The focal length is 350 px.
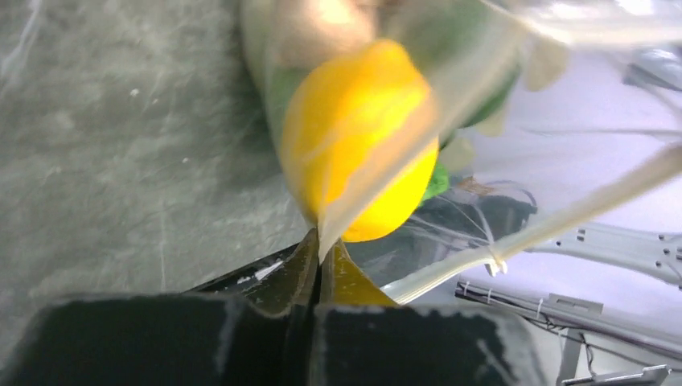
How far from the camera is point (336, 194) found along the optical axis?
0.429ft

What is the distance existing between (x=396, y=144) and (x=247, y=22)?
15.2cm

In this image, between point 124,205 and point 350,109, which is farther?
point 124,205

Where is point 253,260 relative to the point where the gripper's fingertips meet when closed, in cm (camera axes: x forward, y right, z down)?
(11.2, -5.9, 3.2)

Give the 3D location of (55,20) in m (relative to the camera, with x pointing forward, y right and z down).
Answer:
(0.143, -0.119, -0.073)

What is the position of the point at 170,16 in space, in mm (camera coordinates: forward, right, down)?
(182, -90, -95)

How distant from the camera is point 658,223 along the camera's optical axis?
442 mm

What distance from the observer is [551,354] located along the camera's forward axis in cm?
78.8

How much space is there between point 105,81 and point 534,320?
897mm

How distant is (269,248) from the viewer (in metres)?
0.27

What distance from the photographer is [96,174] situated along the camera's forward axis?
0.16m

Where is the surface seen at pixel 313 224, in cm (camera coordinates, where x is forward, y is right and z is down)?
(13.7, -1.1, 1.2)

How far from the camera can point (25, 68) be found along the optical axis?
0.14 meters

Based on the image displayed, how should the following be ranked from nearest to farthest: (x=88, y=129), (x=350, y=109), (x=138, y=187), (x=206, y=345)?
1. (x=206, y=345)
2. (x=350, y=109)
3. (x=88, y=129)
4. (x=138, y=187)

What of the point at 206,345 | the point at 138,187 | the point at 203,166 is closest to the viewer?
the point at 206,345

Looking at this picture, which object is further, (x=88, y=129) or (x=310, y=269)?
(x=88, y=129)

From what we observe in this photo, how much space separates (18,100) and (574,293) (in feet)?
3.10

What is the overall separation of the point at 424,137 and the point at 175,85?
141mm

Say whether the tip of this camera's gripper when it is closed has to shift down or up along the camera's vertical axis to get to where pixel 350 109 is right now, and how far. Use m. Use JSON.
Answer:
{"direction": "up", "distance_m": 0.049}

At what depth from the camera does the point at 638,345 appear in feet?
2.30

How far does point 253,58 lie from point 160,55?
2.41 inches

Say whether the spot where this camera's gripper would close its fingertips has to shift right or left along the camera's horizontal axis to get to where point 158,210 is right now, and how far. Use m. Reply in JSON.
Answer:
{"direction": "left", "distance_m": 0.095}

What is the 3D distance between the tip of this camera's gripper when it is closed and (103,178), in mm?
113

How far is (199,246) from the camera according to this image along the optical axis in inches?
8.61

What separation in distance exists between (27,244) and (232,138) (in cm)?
11.8

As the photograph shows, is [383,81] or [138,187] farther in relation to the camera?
[138,187]

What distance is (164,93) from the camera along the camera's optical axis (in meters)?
0.19
